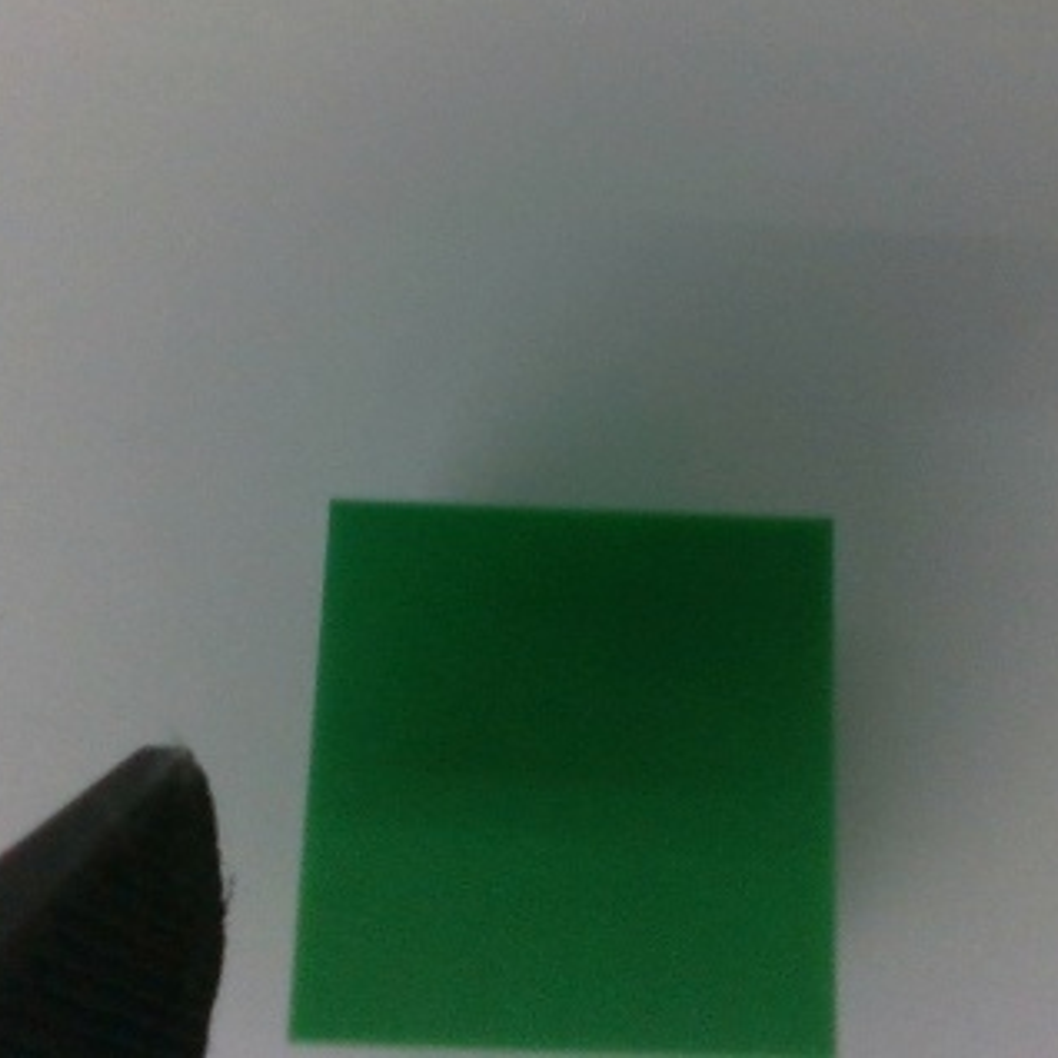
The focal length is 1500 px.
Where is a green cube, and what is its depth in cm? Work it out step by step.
Position in the image: (573, 766)
Edge pixels: (312, 772), (834, 790)
Span in pixels = √((834 − 312)² + (790 − 772)²) = 522 px
Real span ≈ 4.9 cm
Depth = focal length × real span ÷ span in pixels = 1500 × 4.9 ÷ 522 = 14.1 cm
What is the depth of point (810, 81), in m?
0.207
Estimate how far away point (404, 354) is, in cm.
19.8
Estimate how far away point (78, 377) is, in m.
0.197
